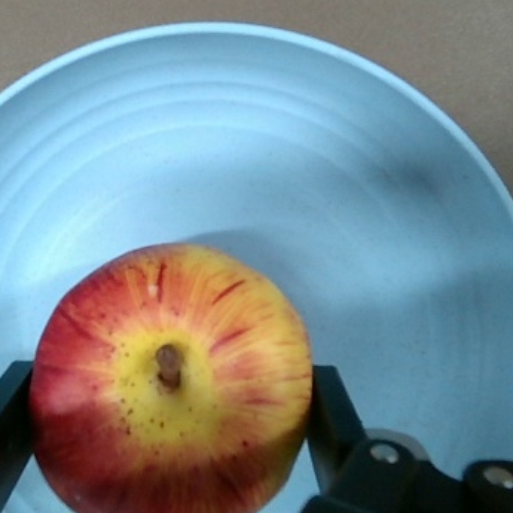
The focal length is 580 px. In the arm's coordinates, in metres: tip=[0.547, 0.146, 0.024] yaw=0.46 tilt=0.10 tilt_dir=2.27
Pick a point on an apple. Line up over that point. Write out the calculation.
Apple: pixel (170, 384)
Going straight down, the gripper lands at: (173, 408)
Error right in the picture ≈ 0.003 m
Error up in the picture ≈ 0.019 m
Picture right, in the arm's axes = (cos(yaw), sin(yaw)) = (cos(0.46), sin(0.46)) = (0.896, 0.444)
Picture up, in the arm's axes = (-sin(yaw), cos(yaw)) = (-0.444, 0.896)
Move = error right * picture right + error up * picture up = 0.003 * (0.896, 0.444) + 0.019 * (-0.444, 0.896) = (-0.006, 0.018) m
Target = tip + move = (0.547, 0.146) + (-0.006, 0.018) = (0.541, 0.164) m
Length of the move = sqrt((-0.006)^2 + 0.018^2) = 0.019 m
Lined up to begin with (within 0.02 m)? 0.019 < 0.02, so yes
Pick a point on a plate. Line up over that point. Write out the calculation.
Plate: pixel (259, 143)
Going straight down, the gripper lands at: (173, 408)
Error right in the picture ≈ 0.027 m
Error up in the picture ≈ 0.077 m
Picture right, in the arm's axes = (cos(yaw), sin(yaw)) = (cos(0.46), sin(0.46)) = (0.896, 0.444)
Picture up, in the arm's axes = (-sin(yaw), cos(yaw)) = (-0.444, 0.896)
Move = error right * picture right + error up * picture up = 0.027 * (0.896, 0.444) + 0.077 * (-0.444, 0.896) = (-0.010, 0.081) m
Target = tip + move = (0.547, 0.146) + (-0.010, 0.081) = (0.537, 0.227) m
Length of the move = sqrt((-0.010)^2 + 0.081^2) = 0.082 m
Lined up to begin with (within 0.02 m)? 0.082 >= 0.02, so no
